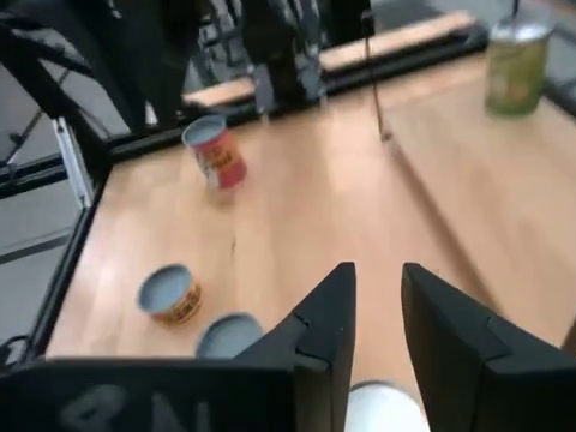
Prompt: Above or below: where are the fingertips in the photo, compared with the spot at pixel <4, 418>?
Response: The fingertips appear above the spot at pixel <4, 418> in the photo.

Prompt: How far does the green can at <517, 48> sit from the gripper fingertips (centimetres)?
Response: I estimate 41.8 cm.

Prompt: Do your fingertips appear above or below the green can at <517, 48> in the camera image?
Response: The fingertips appear below the green can at <517, 48> in the camera image.

